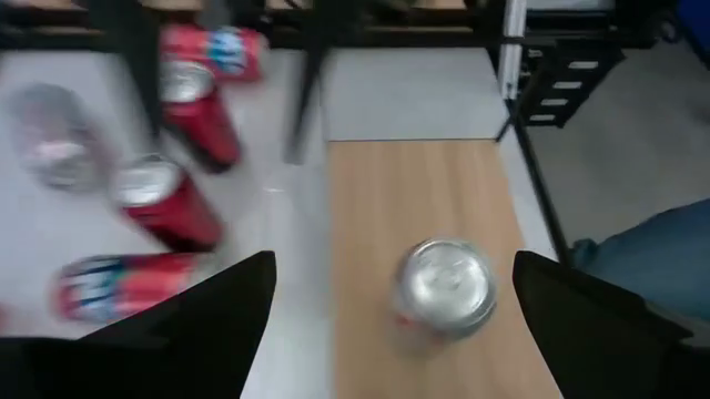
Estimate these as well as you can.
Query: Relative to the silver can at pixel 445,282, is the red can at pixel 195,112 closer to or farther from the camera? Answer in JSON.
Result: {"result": "farther"}
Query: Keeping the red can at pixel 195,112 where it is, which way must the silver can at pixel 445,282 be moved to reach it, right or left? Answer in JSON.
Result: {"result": "left"}
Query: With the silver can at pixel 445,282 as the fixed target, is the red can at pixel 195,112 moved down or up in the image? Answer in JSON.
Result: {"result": "down"}
